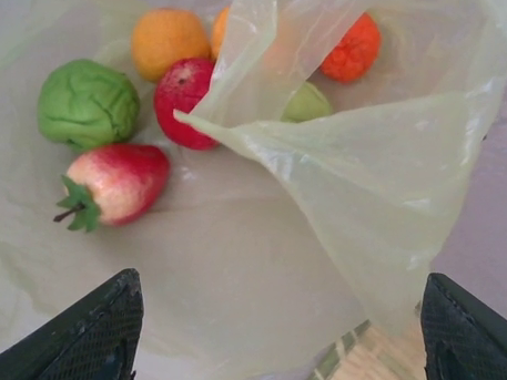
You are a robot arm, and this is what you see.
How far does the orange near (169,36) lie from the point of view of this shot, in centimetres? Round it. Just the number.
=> 34
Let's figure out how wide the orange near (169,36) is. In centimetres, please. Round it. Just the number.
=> 6
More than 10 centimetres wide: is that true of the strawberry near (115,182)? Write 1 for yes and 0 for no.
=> 0
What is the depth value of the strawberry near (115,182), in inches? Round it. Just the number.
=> 11
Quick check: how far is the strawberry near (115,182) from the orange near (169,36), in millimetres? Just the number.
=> 124
